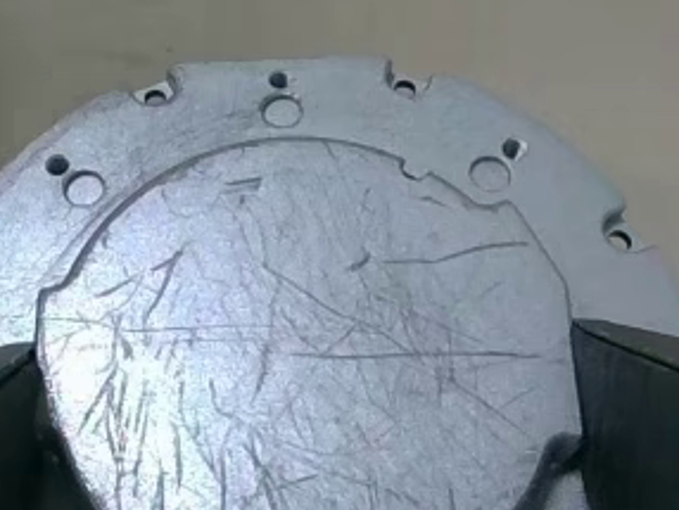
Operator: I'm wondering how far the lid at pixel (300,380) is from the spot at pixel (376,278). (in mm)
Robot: 14 mm
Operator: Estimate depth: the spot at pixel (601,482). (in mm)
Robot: 96 mm
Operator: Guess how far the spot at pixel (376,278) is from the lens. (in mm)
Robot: 102 mm
